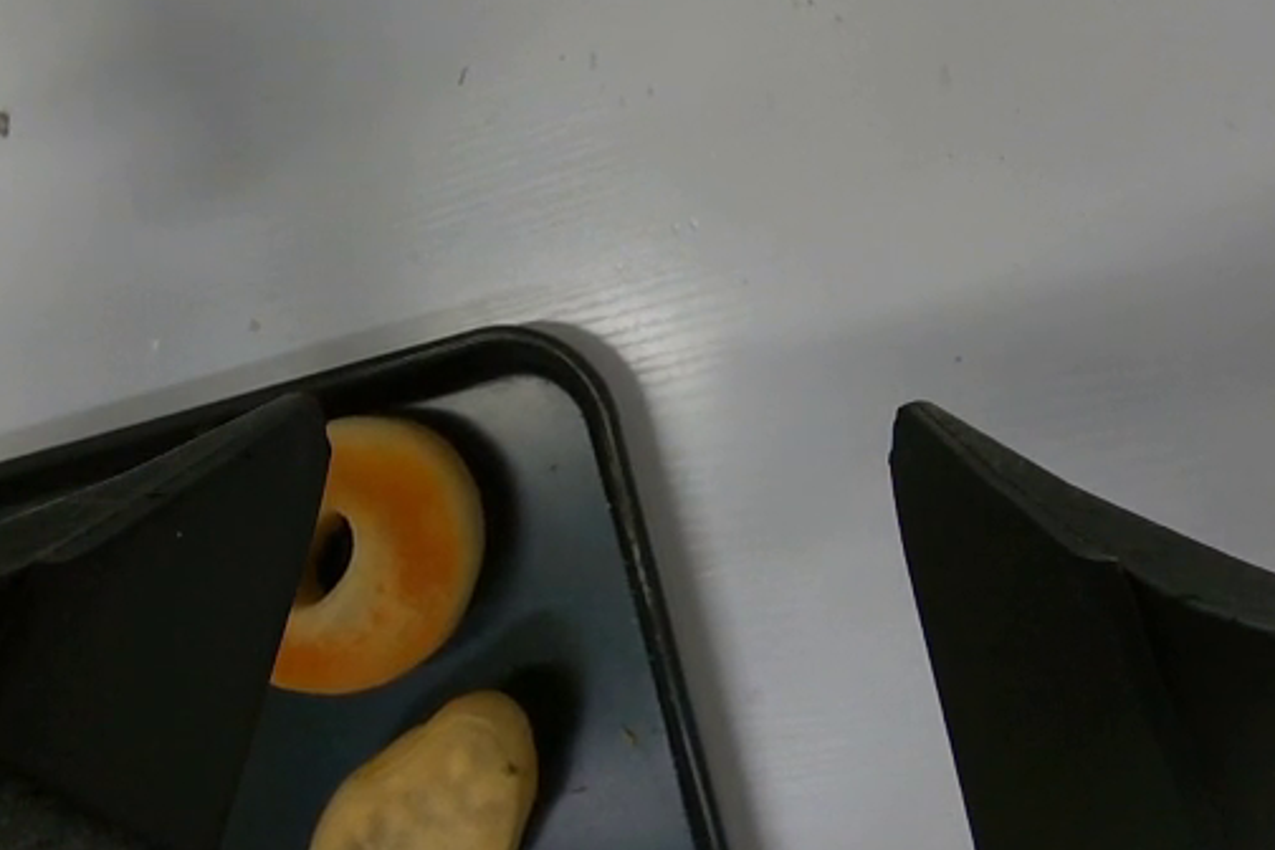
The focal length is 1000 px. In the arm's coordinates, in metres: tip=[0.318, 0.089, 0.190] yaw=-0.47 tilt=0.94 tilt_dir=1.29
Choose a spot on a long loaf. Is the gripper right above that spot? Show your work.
Long loaf: at (418, 810)
Where the gripper would land: (767, 379)
Offset right in the picture ≈ -0.099 m
Offset up in the picture ≈ -0.129 m
Picture right, in the arm's axes = (cos(yaw), sin(yaw)) = (cos(-0.47), sin(-0.47)) = (0.892, -0.453)
Picture up, in the arm's axes = (-sin(yaw), cos(yaw)) = (0.453, 0.892)
Move = offset right * picture right + offset up * picture up = -0.099 * (0.892, -0.453) + (-0.129) * (0.453, 0.892) = (-0.147, -0.070) m
Goal = tip + move = (0.318, 0.089) + (-0.147, -0.070) = (0.171, 0.019) m
Length of the move = sqrt((-0.147)^2 + (-0.070)^2) = 0.163 m
Lined up (within 0.02 m)? 0.163 >= 0.02, so no
